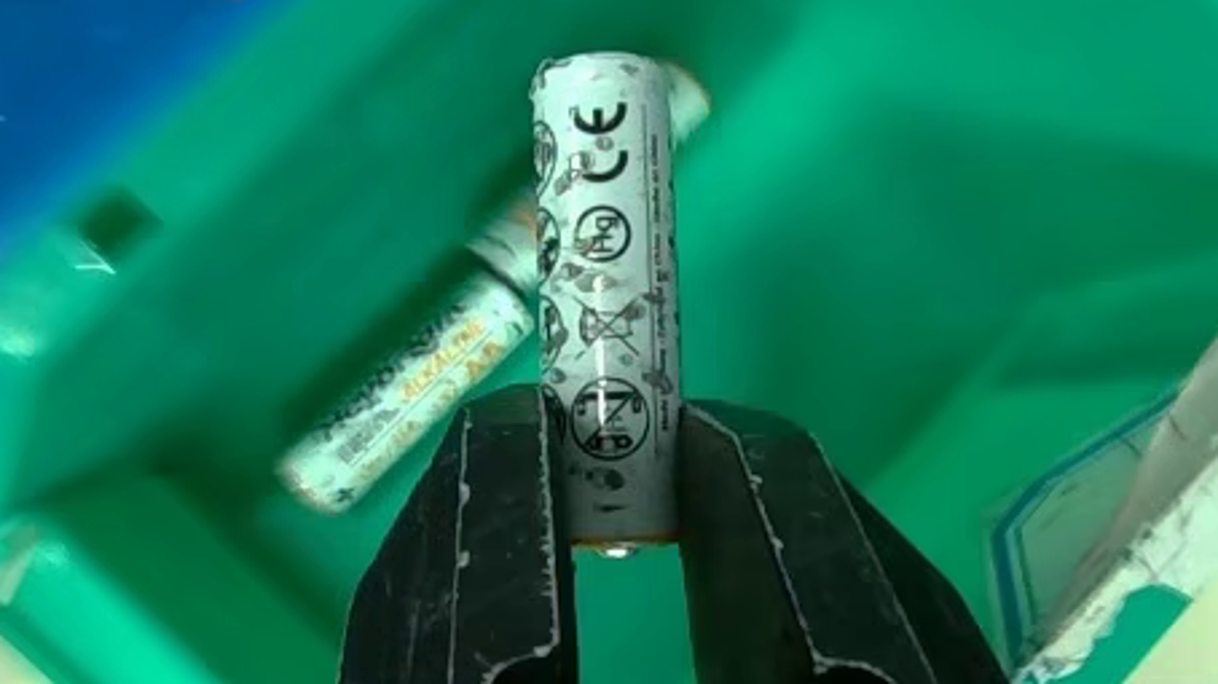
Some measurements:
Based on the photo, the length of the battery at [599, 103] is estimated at five centimetres.
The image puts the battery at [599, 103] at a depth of eleven centimetres.
